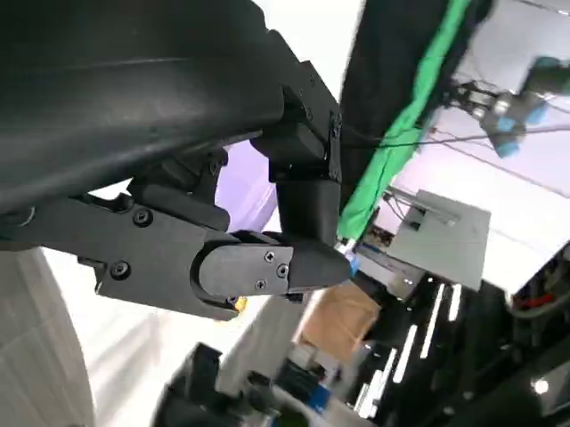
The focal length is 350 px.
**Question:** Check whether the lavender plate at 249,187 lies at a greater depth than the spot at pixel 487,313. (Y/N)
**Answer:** N

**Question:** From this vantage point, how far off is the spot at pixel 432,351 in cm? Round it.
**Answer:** 472 centimeters

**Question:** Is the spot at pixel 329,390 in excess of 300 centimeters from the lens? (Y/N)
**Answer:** Y

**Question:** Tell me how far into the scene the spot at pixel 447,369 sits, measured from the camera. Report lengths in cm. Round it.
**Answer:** 439 centimeters

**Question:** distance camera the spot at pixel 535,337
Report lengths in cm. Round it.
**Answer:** 329 centimeters

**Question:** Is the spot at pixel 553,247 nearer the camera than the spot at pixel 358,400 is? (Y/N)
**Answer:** Y

